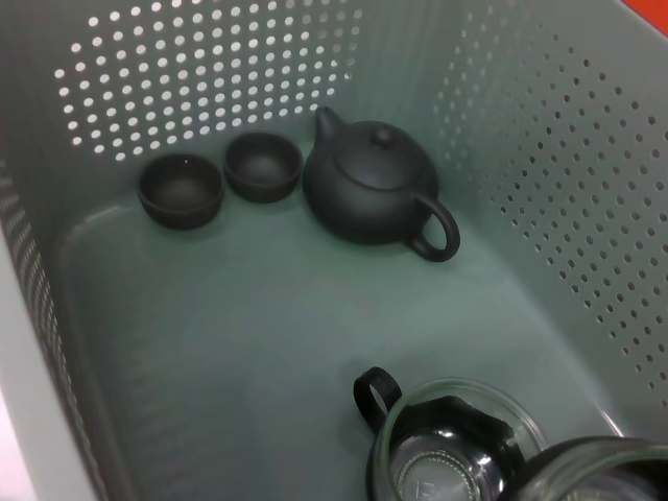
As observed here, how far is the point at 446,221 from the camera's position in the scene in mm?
358

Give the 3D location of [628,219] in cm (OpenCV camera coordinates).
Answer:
(13.6, -1.7, 30.2)

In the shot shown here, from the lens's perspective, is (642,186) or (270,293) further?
(270,293)

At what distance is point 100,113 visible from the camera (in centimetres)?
32.7

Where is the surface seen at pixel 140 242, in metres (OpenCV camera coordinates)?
(-0.114, -0.007, 0.361)

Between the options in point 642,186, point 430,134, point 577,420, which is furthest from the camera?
point 430,134

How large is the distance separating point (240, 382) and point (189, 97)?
6.22 inches

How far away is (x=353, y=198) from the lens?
1.162ft

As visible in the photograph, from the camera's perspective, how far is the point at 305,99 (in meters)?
0.390

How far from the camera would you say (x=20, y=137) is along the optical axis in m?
0.304

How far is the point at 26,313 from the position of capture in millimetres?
163

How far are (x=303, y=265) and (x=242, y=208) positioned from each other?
5.5 cm

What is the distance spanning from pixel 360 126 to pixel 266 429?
0.581 ft

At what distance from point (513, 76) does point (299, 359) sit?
7.30 inches

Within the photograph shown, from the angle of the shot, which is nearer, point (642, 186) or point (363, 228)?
point (642, 186)

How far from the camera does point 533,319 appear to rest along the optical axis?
0.368m

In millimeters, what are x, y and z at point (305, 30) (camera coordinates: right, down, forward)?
(-19, -124, 352)

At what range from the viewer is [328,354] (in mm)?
336

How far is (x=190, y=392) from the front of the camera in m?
0.313

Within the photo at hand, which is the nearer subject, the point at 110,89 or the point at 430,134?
the point at 110,89

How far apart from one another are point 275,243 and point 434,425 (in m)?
0.141

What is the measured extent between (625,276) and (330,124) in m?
0.183

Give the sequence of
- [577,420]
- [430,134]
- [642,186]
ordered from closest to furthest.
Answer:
1. [642,186]
2. [577,420]
3. [430,134]
